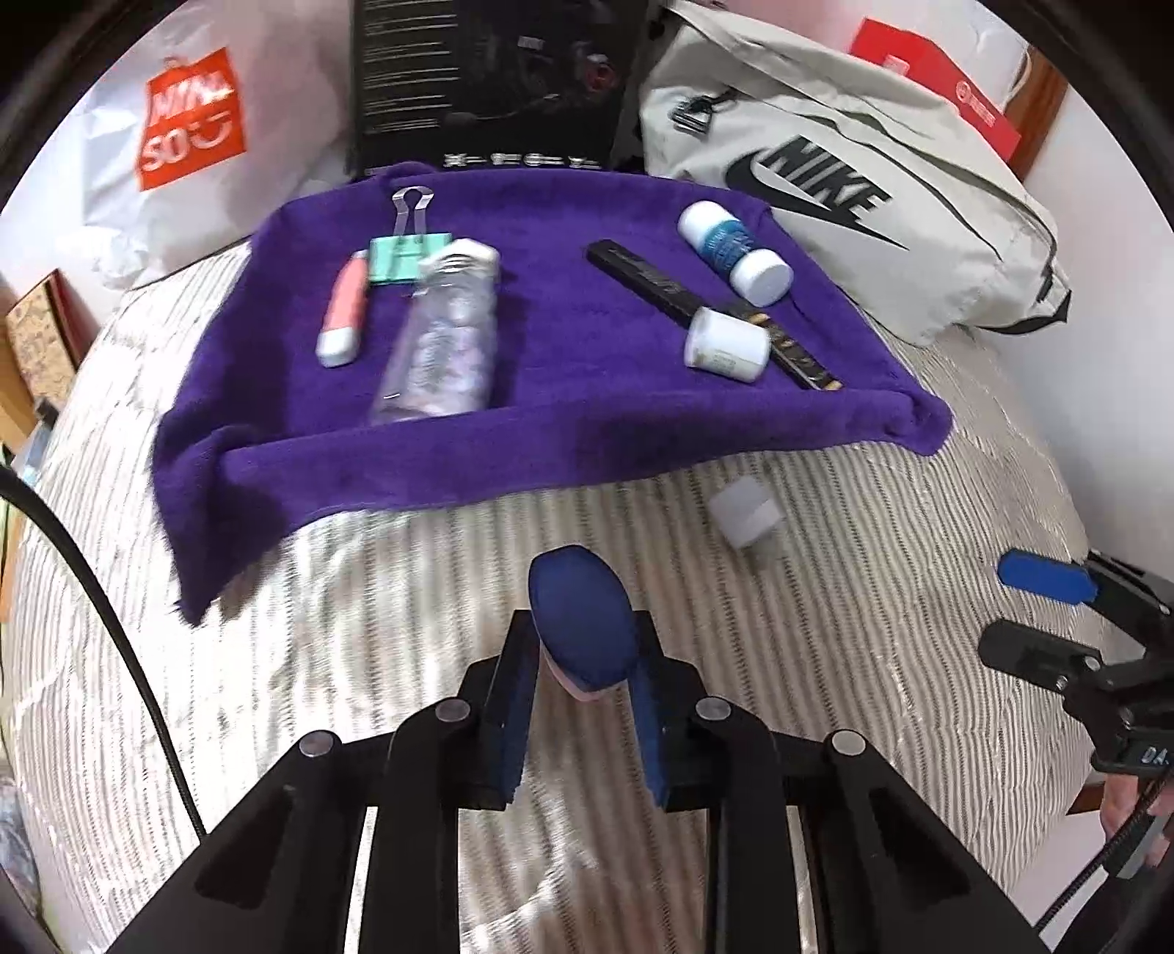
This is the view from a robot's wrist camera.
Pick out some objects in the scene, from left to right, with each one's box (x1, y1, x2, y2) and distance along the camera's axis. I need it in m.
purple towel: [153, 164, 951, 622], 0.138 m
teal binder clip: [368, 186, 452, 285], 0.198 m
clear plastic bottle: [372, 239, 500, 423], 0.141 m
white jar: [684, 307, 770, 383], 0.185 m

